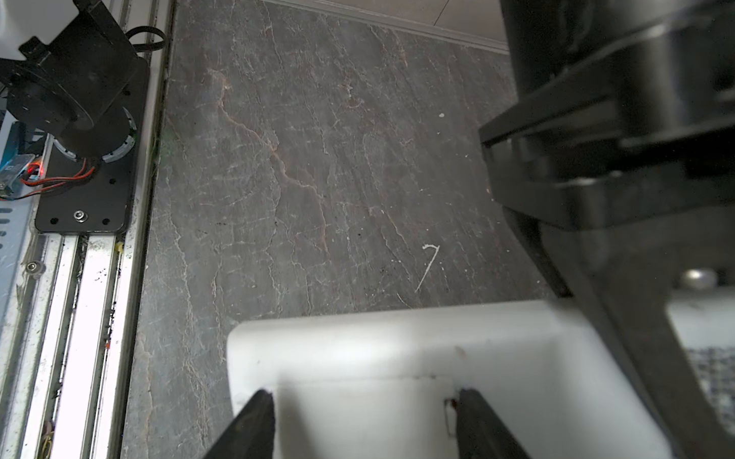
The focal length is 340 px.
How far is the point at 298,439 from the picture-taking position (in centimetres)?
10.6

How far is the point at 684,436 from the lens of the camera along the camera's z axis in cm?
8.2

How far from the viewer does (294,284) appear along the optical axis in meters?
0.376

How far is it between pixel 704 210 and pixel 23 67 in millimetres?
346

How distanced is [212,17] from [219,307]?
36.0 cm

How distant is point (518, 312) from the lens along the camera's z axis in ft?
0.324

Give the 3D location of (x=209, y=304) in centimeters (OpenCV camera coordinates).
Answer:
(-15.8, 7.0, 34.4)

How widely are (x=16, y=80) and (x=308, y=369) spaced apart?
0.294 m

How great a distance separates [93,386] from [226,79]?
1.098 feet

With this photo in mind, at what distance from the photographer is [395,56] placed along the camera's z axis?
1.736 ft

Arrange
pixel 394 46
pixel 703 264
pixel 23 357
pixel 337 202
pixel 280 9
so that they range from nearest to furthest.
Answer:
pixel 703 264, pixel 23 357, pixel 337 202, pixel 280 9, pixel 394 46

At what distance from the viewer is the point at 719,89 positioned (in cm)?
4.2

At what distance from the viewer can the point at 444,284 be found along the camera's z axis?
435mm

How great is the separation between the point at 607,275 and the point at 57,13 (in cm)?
33.0

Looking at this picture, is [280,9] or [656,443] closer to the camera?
[656,443]

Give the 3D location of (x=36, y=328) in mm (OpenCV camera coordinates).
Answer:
(-283, 78, 294)

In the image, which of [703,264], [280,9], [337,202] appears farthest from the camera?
[280,9]

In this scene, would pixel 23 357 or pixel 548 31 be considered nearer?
pixel 548 31

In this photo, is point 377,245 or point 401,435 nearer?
point 401,435

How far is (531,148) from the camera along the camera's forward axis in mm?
81

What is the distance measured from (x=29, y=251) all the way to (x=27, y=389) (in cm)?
11.0

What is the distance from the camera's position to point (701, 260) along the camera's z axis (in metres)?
0.063

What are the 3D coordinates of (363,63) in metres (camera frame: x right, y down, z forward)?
(-0.007, -0.237, 0.504)
